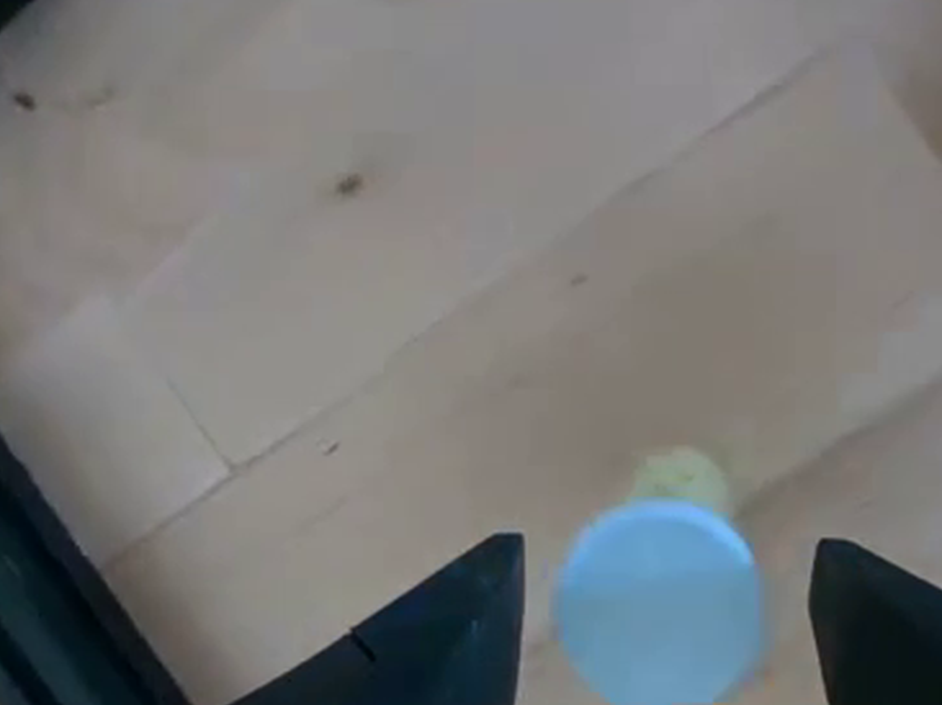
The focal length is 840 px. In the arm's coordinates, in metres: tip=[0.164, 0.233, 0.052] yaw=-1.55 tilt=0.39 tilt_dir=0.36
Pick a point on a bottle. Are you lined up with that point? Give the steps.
Bottle: pixel (657, 603)
Going straight down, the gripper lands at: (673, 575)
Gap right in the picture ≈ -0.002 m
Gap up in the picture ≈ -0.002 m
Picture right, in the arm's axes = (cos(yaw), sin(yaw)) = (cos(-1.55), sin(-1.55)) = (0.021, -1.000)
Picture up, in the arm's axes = (-sin(yaw), cos(yaw)) = (1.000, 0.021)
Move = gap right × picture right + gap up × picture up = -0.002 × (0.021, -1.000) + (-0.002) × (1.000, 0.021) = (-0.002, 0.002) m
Goal = tip + move = (0.164, 0.233) + (-0.002, 0.002) = (0.162, 0.235) m
Distance to move = √((-0.002)² + 0.002²) = 0.003 m
Lined up (within 0.02 m)? 0.003 < 0.02, so yes
